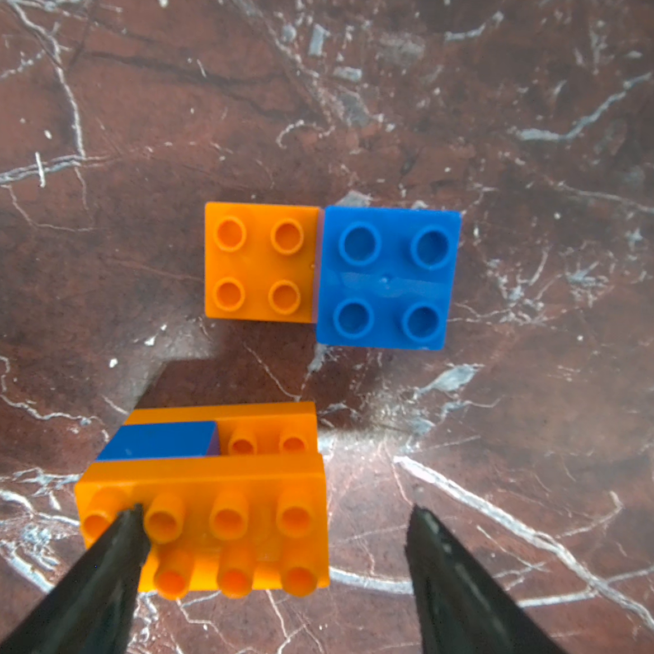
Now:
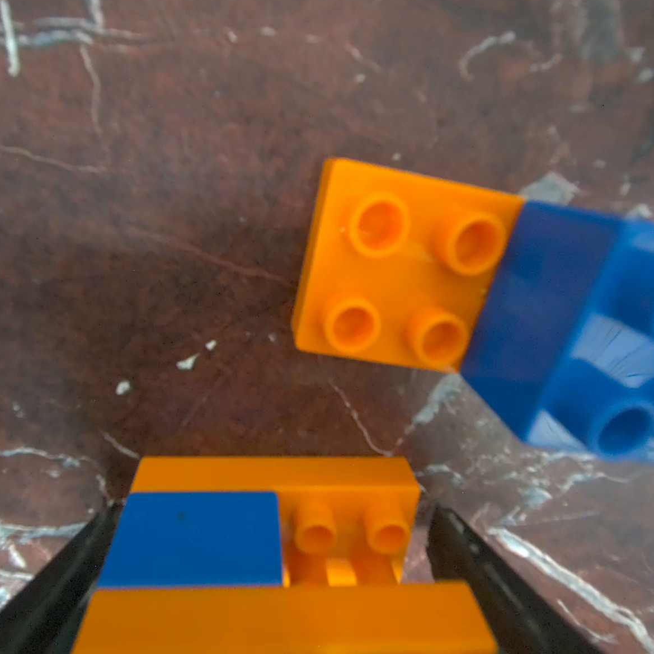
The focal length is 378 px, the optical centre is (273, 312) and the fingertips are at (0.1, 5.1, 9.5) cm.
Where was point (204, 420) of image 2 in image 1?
[167, 381]
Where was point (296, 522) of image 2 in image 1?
[229, 440]
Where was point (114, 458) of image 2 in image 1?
[112, 415]
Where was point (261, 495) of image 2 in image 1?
[204, 422]
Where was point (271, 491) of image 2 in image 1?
[211, 420]
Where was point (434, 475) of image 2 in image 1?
[336, 412]
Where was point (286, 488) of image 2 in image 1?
[222, 419]
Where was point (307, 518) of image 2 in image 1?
[235, 436]
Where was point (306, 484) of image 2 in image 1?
[235, 416]
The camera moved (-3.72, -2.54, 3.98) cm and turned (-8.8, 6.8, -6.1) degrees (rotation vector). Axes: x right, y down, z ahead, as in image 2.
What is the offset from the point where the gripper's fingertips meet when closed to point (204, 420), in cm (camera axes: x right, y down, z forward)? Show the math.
Match in image 1: (167, 381)
Lens distortion: small
Corrected for the turn = (167, 381) rotated by (8.8, -6.8, 6.1) degrees = (115, 310)
Parallax in y = 310 - 420 = -110 px
Pixels from centre = 310 - 312 = -2 px
Depth = (focal length * move down - pixels from centre * move ahead) / parallax = (378 * (-2.54) - (-2) * 3.98) / (-110) = (-960.12 - (-7.96)) / (-110) = -952.16 / (-110) = 8.7 cm
Right of the camera ~ -1.6 cm
Down from the camera ~ 2.3 cm
Offset = (right, down, depth) - fingertips = (-1.6, 2.3, 8.7) - (0.1, 5.1, 9.5) = (-1.7, -2.8, -0.8) cm
Between the fingers? no
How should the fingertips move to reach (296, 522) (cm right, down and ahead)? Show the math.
Match in image 1: (229, 440)
Lens distortion: small
Corrected for the turn = (229, 440) rotated by (8.8, -6.8, 6.1) degrees = (175, 373)
Parallax in y = 373 - 522 = -149 px
Pixels from centre = 373 - 312 = 61 px
Depth = (focal length * move down - pixels from centre * move ahead) / parallax = (378 * (-2.54) - 61 * 3.98) / (-149) = (-960.12 - 242.78) / (-149) = -1202.9 / (-149) = 8.1 cm
Right of the camera ~ 0.5 cm
Down from the camera ~ 4.2 cm
Offset = (right, down, depth) - fingertips = (0.5, 4.2, 8.1) - (0.1, 5.1, 9.5) = (0.4, -0.9, -1.4) cm
Between the fingers? maybe
